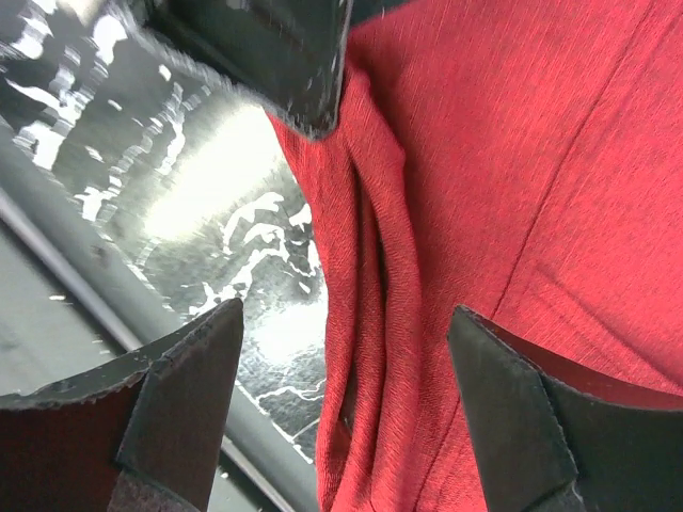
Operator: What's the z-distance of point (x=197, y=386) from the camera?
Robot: 107 mm
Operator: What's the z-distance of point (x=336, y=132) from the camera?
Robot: 157 mm
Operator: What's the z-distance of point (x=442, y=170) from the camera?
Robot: 182 mm
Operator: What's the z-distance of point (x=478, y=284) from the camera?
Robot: 192 mm
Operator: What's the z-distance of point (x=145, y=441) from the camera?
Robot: 80 mm
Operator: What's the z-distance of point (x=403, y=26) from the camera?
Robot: 169 mm
